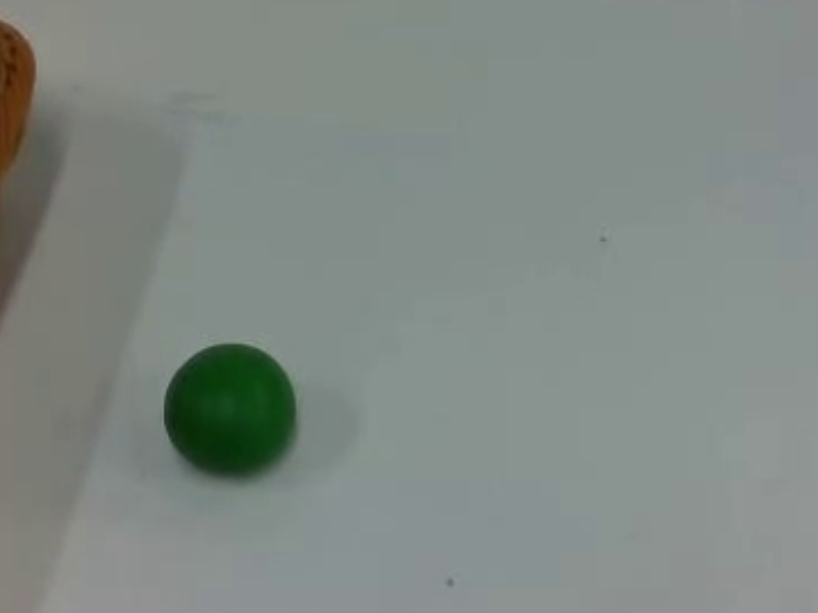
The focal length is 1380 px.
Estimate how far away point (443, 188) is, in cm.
57.6
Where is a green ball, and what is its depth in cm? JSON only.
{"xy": [228, 409], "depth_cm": 45.5}
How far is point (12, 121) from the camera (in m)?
0.514
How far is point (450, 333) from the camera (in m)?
0.523
